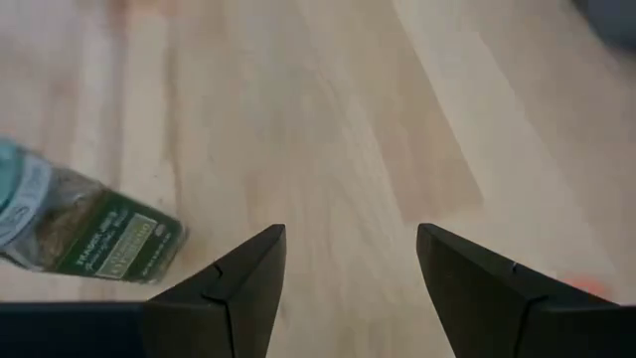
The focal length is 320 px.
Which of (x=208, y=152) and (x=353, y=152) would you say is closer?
(x=353, y=152)

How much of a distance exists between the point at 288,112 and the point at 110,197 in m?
0.125

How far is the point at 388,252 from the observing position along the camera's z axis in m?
0.184

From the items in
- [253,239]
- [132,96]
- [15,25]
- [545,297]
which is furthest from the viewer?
[15,25]

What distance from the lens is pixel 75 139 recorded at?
26.0cm

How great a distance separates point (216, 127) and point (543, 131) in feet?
0.715

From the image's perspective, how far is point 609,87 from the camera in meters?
0.196

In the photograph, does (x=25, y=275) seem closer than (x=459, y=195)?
No

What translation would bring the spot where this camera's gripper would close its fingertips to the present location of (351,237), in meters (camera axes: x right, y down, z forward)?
(0.008, 0.015, 0.081)

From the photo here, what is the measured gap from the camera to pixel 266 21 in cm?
27.0

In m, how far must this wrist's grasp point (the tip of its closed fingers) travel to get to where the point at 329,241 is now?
0.085

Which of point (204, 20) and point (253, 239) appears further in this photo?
point (204, 20)

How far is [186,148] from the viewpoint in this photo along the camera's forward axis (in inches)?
9.30

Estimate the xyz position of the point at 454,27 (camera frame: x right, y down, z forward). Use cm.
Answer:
(9.9, -11.2, 23.4)

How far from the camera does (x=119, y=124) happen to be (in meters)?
0.257

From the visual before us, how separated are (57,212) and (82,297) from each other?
11.2 cm

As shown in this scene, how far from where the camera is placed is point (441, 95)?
21.5 cm

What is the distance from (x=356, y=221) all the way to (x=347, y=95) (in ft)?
0.299

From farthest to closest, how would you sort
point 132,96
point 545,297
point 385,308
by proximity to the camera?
point 132,96 > point 385,308 > point 545,297

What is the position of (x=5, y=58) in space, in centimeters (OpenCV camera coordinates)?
(-31.2, -12.1, 31.6)

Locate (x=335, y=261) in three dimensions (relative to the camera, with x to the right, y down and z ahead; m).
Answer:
(0.009, 0.047, 0.187)

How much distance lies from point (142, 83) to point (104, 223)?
16.6cm

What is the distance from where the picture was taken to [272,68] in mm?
250

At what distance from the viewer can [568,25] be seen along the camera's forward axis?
8.55 inches

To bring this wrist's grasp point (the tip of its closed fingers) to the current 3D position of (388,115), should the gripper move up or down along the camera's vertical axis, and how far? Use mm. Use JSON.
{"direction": "up", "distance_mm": 62}

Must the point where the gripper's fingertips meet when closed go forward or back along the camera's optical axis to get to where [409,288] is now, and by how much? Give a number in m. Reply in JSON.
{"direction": "forward", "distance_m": 0.065}

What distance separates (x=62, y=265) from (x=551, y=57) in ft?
0.984
